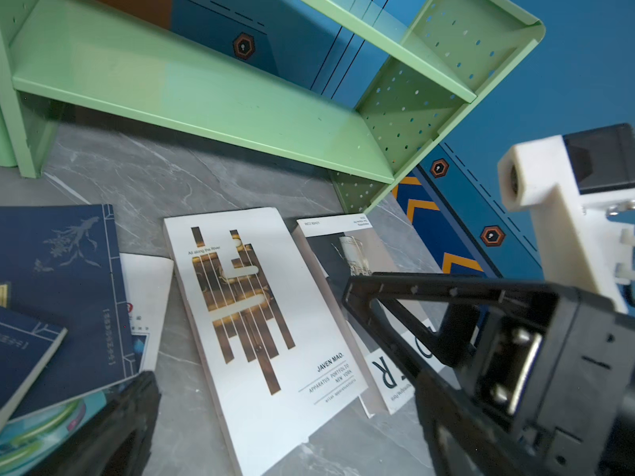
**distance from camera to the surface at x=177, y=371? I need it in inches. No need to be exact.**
10 inches.

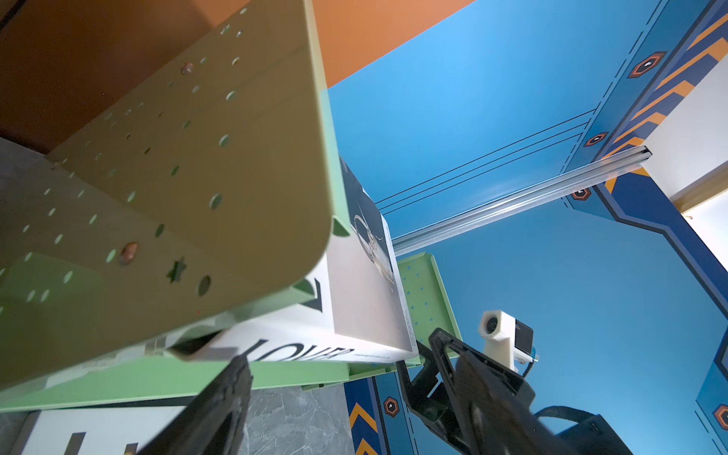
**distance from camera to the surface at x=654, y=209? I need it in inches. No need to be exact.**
25 inches.

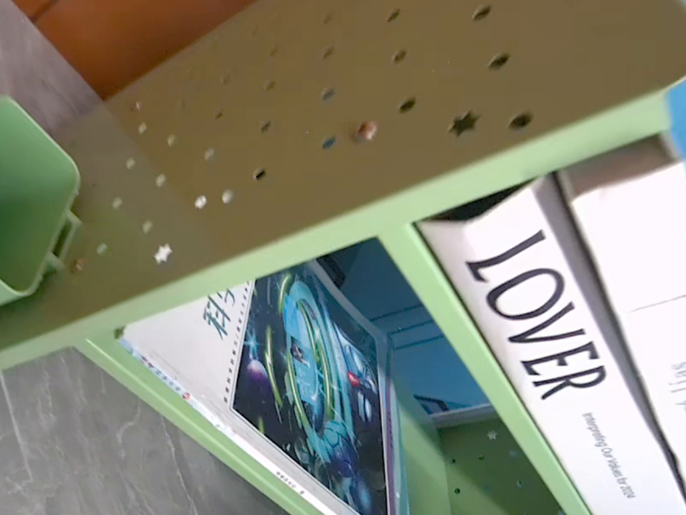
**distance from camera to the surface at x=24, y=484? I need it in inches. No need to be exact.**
13 inches.

